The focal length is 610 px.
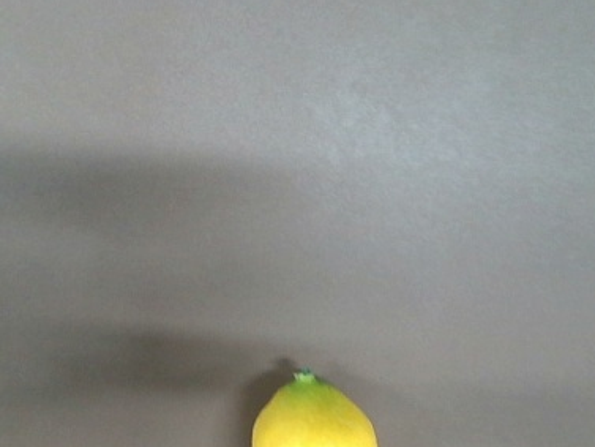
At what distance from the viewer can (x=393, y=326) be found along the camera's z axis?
0.292m

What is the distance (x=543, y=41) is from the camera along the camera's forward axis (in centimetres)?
28.2

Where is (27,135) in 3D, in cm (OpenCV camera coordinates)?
(-12.3, -4.0, 27.7)

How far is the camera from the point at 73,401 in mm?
290

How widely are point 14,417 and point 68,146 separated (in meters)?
0.137

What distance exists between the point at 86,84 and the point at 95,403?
0.497 ft

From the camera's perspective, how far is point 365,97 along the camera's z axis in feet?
0.922

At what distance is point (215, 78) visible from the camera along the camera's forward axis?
0.278 m

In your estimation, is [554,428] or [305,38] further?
[554,428]

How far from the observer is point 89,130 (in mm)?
278

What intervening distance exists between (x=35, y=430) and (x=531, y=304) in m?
0.251

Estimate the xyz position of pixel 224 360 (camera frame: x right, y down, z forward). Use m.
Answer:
(-0.036, 0.067, 0.291)

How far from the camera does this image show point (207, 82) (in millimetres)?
278

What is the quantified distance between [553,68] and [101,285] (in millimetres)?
228

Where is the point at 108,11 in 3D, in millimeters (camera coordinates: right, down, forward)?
(-83, -92, 273)

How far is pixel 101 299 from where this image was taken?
285mm

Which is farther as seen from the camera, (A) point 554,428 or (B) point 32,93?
(A) point 554,428

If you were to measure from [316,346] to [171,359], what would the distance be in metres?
0.071

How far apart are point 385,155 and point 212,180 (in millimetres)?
80

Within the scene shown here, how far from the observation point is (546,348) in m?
0.296
